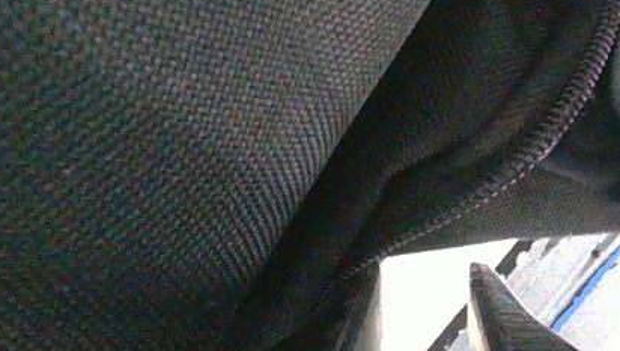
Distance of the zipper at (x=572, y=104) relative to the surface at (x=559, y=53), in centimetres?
1cm.
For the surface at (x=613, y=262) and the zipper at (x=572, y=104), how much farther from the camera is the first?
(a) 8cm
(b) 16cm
(b)
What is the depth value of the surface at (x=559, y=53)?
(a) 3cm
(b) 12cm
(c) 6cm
(b)
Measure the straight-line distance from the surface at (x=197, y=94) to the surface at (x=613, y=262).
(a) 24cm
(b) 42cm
(a)
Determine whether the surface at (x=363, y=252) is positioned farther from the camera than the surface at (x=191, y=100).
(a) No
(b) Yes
(b)
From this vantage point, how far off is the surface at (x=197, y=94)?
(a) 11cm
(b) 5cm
(a)
